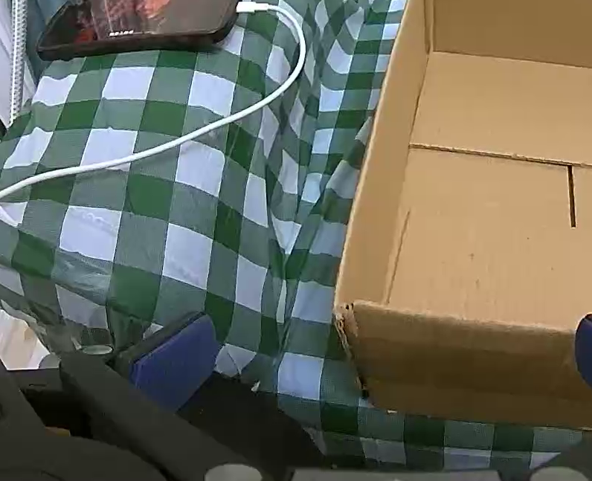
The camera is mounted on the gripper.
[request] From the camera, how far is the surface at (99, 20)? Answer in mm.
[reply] 383 millimetres.
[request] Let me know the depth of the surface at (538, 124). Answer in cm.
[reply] 43 centimetres.
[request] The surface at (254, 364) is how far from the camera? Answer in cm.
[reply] 37 centimetres.
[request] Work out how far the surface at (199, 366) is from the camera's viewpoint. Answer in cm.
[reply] 14 centimetres.
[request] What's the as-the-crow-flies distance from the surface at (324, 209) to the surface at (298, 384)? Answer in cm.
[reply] 14 centimetres.
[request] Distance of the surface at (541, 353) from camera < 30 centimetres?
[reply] Yes.
